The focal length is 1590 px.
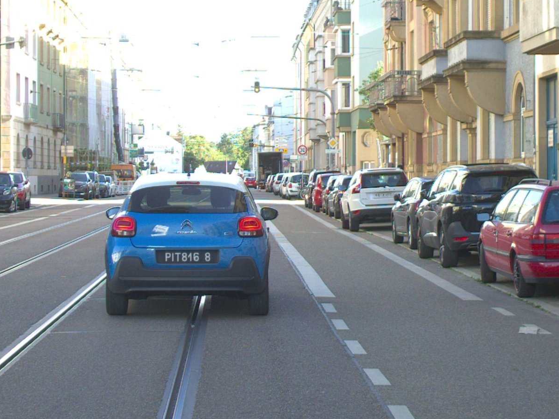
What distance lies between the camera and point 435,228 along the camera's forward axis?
28717 mm

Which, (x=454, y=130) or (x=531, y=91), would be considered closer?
(x=531, y=91)

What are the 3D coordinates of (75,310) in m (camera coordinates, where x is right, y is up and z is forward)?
(-2.21, -1.09, 17.33)

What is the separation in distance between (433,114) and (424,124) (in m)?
0.50

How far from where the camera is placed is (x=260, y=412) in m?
10.1

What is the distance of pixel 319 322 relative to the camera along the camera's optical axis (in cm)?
1603

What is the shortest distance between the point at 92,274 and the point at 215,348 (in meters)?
9.35

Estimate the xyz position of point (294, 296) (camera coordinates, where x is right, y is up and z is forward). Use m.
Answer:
(0.18, -1.05, 19.27)

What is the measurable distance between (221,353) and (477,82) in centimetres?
3368

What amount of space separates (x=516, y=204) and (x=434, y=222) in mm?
7652

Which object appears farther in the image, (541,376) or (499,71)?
(499,71)

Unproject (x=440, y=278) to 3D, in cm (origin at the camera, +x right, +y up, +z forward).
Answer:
(234, -99, 2311)

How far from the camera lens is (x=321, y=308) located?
17.6 metres

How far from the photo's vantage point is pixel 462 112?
161 feet

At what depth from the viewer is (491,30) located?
45828 mm

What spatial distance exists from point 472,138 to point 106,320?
34665 millimetres

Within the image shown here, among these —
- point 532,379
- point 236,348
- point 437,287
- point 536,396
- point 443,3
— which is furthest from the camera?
point 443,3

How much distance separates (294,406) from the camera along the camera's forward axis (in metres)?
10.3

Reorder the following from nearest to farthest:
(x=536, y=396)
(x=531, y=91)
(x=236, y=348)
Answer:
1. (x=536, y=396)
2. (x=236, y=348)
3. (x=531, y=91)

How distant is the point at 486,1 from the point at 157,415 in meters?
39.9

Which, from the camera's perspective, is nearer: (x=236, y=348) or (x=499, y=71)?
(x=236, y=348)

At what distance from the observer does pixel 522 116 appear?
138ft

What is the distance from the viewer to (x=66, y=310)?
17.5m
